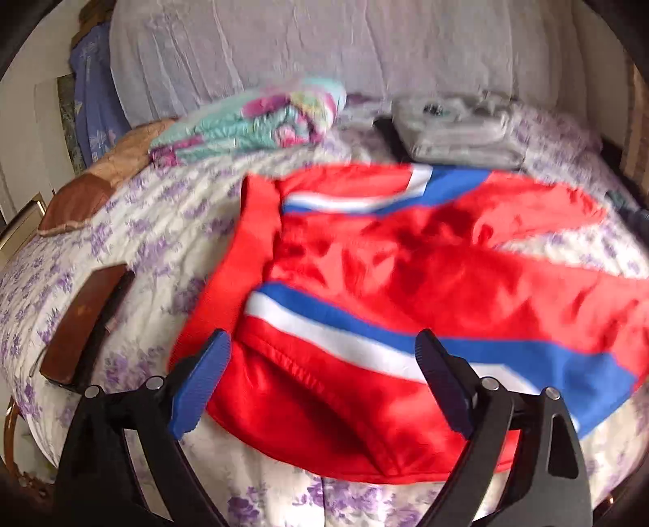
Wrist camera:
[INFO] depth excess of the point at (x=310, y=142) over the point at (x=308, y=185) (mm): 168
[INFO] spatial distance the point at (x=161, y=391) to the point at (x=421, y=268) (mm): 177
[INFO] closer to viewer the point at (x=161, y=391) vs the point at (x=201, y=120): point at (x=161, y=391)
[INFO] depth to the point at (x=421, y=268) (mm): 178
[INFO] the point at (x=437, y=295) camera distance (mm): 166
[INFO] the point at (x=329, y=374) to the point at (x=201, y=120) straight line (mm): 561
